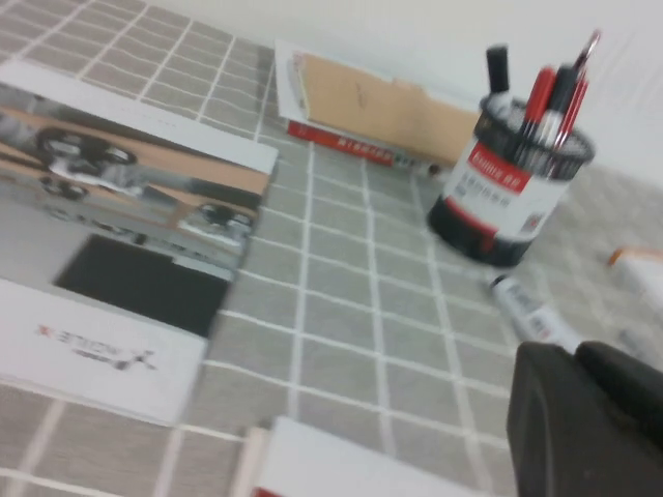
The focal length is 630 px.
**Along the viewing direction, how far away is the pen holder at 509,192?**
Approx. 447 mm.

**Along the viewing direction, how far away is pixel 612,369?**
Approx. 100 mm.

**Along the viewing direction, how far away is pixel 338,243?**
Approx. 429 mm.

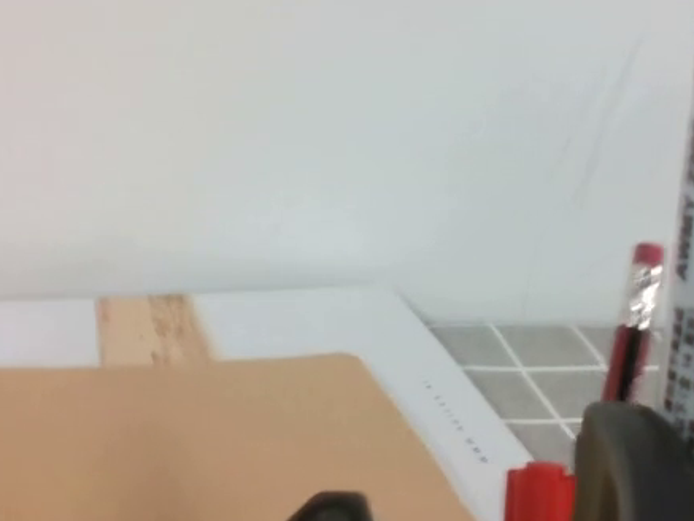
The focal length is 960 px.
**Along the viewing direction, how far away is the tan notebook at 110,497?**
Approx. 313 mm.

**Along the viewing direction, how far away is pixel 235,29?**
Approx. 404 mm.

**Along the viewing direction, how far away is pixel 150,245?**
Approx. 445 mm.

